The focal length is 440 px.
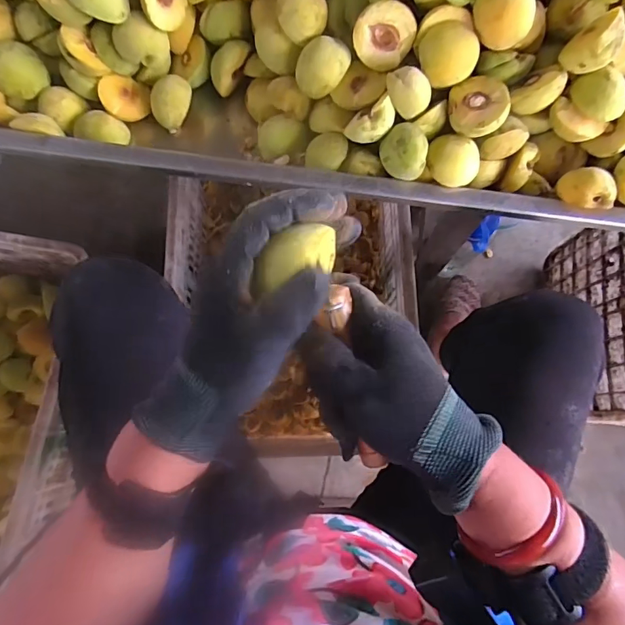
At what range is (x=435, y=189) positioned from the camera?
0.473 m

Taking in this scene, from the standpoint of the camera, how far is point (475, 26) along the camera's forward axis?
0.436 m

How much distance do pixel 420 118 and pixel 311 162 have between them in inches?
4.88

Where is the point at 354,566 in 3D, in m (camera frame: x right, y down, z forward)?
(0.031, 0.189, 0.323)

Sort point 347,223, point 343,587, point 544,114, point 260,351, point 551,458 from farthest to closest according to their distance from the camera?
point 544,114 > point 551,458 > point 343,587 > point 347,223 > point 260,351

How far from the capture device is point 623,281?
638mm

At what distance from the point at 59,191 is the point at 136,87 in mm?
472

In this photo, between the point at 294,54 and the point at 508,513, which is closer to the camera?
the point at 508,513

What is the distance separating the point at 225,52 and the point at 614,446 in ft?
3.013

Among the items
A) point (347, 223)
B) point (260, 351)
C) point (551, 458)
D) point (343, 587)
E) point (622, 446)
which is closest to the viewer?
point (260, 351)

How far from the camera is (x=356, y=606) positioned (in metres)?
0.283

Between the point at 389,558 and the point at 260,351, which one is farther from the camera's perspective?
the point at 389,558

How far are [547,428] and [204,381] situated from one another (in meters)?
0.333

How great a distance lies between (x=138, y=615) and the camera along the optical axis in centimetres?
26.1

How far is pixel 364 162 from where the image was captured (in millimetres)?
480

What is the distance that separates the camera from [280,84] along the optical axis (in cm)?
48.5

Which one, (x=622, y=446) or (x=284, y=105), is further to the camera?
(x=622, y=446)

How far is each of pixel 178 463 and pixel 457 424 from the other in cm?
15.8

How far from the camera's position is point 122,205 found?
37.77 inches

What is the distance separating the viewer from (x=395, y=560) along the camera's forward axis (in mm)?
336

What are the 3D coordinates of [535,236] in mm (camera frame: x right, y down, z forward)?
(468, -160, 908)

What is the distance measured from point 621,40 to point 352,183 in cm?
28.1

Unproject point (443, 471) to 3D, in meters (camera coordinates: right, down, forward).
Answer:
(0.069, 0.084, 0.229)
